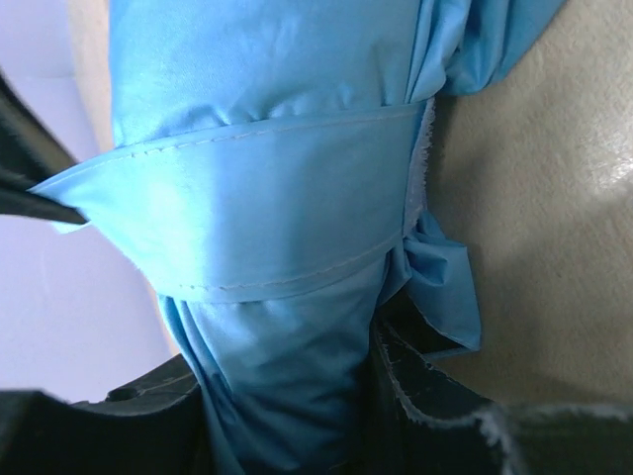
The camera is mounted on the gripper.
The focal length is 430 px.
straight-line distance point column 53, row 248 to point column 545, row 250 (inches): 26.8
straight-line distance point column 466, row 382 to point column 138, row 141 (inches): 4.5
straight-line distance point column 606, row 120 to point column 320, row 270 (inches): 2.4
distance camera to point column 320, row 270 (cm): 8.1
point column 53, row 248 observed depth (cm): 62.3
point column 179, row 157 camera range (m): 0.072
